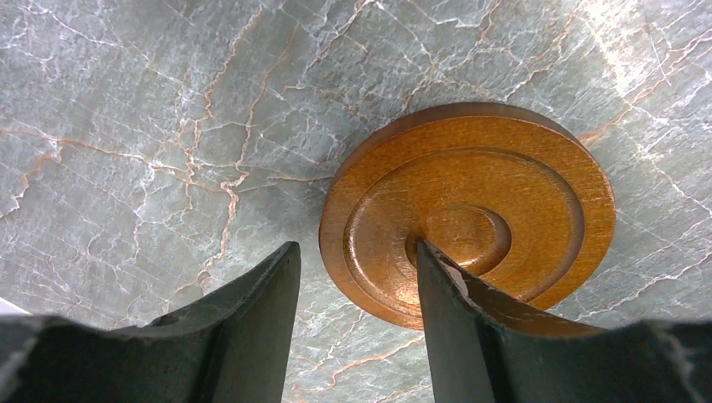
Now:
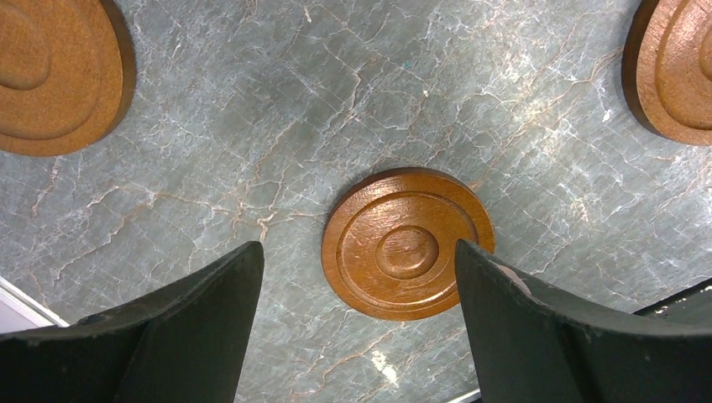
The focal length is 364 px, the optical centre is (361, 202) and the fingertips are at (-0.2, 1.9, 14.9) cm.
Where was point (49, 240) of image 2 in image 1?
out of view
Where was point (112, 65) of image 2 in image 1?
out of view
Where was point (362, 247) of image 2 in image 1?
[385, 233]
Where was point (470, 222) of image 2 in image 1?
[575, 205]
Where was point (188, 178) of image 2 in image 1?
[100, 116]
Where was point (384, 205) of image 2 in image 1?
[426, 169]
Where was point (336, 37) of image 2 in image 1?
out of view
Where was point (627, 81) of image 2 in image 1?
out of view
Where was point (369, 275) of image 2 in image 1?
[393, 273]
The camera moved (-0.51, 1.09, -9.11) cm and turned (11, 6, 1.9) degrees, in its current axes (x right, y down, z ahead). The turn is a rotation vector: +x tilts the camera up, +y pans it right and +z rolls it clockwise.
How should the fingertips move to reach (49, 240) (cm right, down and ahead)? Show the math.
In image 1: out of view, so can't triangulate
Depth by eye ≈ 22.6 cm
Right of the camera ≈ -19.6 cm
Down from the camera ≈ 2.4 cm
Offset = (right, down, depth) - fingertips = (-19.6, 2.4, 22.6) - (-0.2, 1.9, 14.9) = (-19.4, 0.5, 7.7) cm
Between the fingers? no
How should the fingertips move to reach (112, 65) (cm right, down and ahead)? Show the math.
In image 1: out of view, so can't triangulate
Depth by eye ≈ 17.3 cm
Right of the camera ≈ -12.0 cm
Down from the camera ≈ -6.6 cm
Offset = (right, down, depth) - fingertips = (-12.0, -6.6, 17.3) - (-0.2, 1.9, 14.9) = (-11.8, -8.5, 2.4) cm
Between the fingers? no
